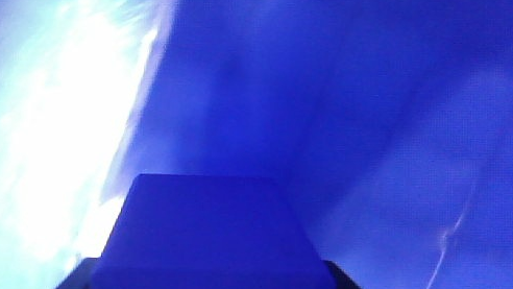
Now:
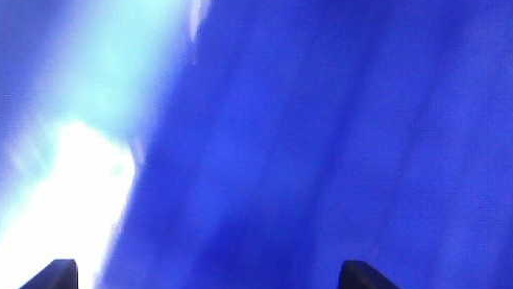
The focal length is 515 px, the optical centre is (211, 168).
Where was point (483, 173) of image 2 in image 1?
out of view
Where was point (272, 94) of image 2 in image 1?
out of view
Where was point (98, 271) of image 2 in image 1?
[136, 103]
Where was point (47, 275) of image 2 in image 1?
on the gripper
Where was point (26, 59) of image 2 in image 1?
out of view
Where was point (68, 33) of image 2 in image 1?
out of view
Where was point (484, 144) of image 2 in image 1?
out of view
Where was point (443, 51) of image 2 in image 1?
out of view
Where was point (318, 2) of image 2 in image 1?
out of view
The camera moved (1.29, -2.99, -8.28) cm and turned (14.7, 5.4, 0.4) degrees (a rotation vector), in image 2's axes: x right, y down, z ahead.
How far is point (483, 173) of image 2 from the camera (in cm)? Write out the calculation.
Match in image 1: out of view, so can't triangulate
Depth by eye ≈ 26.5 cm
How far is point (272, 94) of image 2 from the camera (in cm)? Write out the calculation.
Match in image 1: out of view, so can't triangulate
Depth by eye ≈ 24.6 cm
